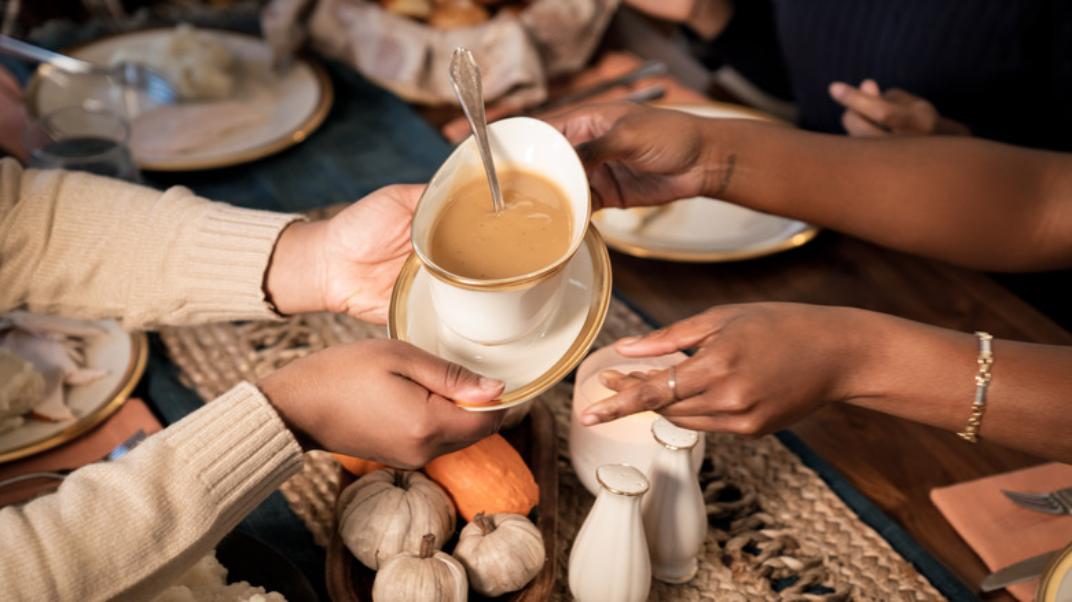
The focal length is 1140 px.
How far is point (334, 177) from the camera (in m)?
1.169
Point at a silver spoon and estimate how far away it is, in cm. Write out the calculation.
Location: (474, 113)
Edges: (458, 48), (500, 210)
Size in the image = √((500 - 458)² + (210 - 48)²) = 167 px
Actual size ≈ 11.2 cm
Distance = focal length · actual size / size in the image = 1140 · 11.2 / 167 = 76.5 cm
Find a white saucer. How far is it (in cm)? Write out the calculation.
Location: (522, 353)
Edges: (391, 337), (605, 315)
Size in the image = √((605 - 391)² + (337 - 315)²) = 215 px
Actual size ≈ 14.6 cm
Distance = focal length · actual size / size in the image = 1140 · 14.6 / 215 = 77.4 cm
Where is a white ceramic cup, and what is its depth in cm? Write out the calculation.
Location: (507, 293)
Edges: (477, 342), (532, 120)
Size in the image = √((532 - 477)² + (342 - 120)²) = 229 px
Actual size ≈ 14.8 cm
Distance = focal length · actual size / size in the image = 1140 · 14.8 / 229 = 73.7 cm
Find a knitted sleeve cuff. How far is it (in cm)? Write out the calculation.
Location: (237, 450)
Edges: (204, 407), (271, 491)
Size in the image = √((271 - 204)² + (491 - 407)²) = 107 px
Actual size ≈ 6.8 cm
Distance = focal length · actual size / size in the image = 1140 · 6.8 / 107 = 72.4 cm
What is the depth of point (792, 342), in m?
0.724
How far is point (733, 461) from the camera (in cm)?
86.1
